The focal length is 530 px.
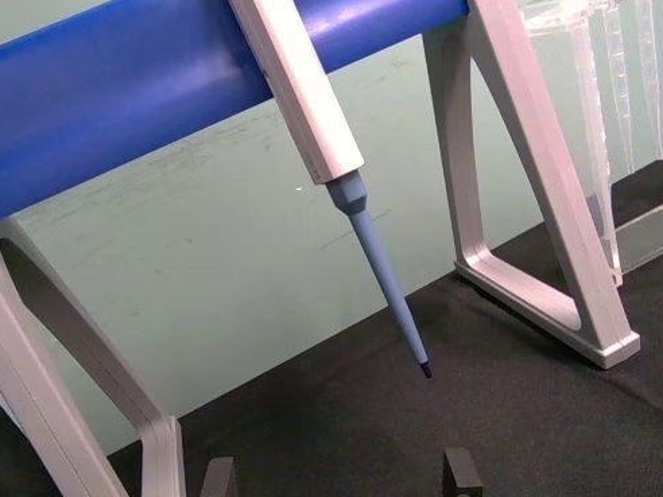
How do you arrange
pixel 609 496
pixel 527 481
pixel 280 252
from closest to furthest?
1. pixel 609 496
2. pixel 527 481
3. pixel 280 252

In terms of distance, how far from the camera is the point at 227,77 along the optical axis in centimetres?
25.0

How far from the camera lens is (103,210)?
61.4 cm

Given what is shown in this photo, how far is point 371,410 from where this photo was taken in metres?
0.34

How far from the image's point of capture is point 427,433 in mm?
307

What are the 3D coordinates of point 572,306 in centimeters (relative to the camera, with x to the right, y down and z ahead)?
(15.5, 3.7, 34.3)

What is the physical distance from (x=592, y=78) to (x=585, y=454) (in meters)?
0.21

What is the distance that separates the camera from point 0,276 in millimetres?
236

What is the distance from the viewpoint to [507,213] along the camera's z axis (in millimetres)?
824

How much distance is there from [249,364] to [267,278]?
12.6 centimetres

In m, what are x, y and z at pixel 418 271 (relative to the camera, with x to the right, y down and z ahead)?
(0.128, 0.034, 0.788)

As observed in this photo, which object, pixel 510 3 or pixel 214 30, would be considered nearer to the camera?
pixel 214 30

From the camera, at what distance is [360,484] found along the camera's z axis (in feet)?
0.95

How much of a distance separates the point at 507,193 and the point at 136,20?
67.5 cm

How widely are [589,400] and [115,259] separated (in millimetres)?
531

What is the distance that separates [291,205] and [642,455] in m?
0.51

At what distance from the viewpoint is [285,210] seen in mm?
691

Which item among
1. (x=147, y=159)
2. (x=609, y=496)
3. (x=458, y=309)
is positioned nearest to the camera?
(x=609, y=496)

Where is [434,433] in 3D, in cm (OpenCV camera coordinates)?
(6.0, 10.7, 30.5)

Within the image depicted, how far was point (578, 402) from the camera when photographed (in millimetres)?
289

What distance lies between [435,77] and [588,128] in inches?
3.85

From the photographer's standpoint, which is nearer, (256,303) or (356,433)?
(356,433)

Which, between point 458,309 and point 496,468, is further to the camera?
point 458,309
